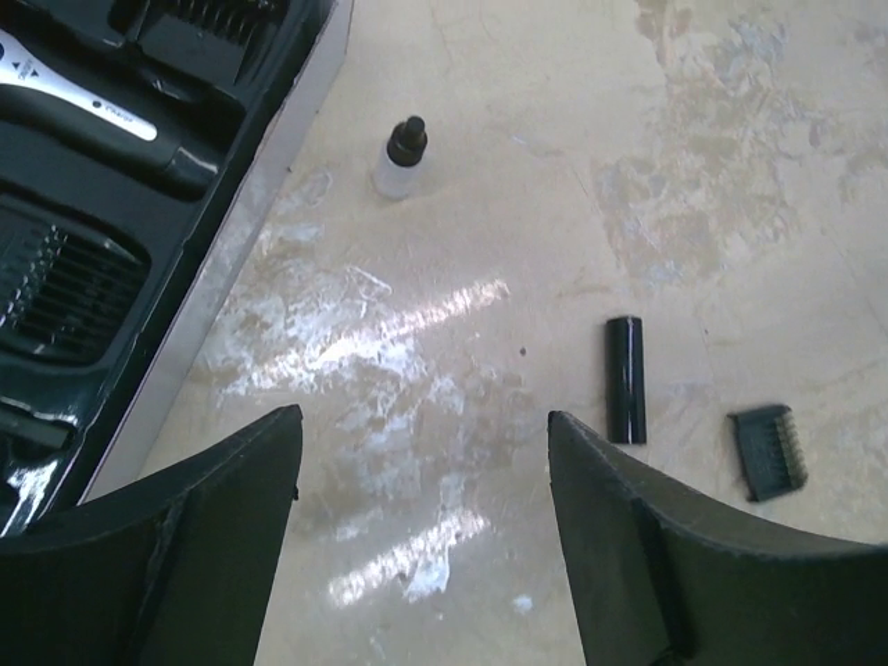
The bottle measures 1.8 cm across.
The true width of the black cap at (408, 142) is 1.5 cm.
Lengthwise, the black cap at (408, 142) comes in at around 2.3 cm.
